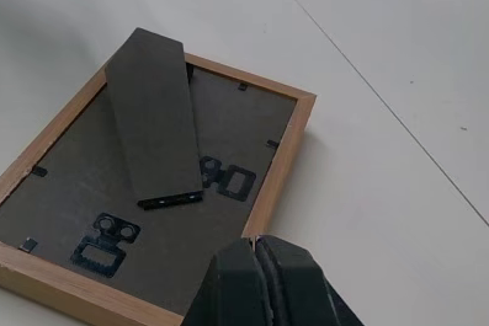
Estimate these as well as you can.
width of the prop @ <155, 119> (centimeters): 3.9
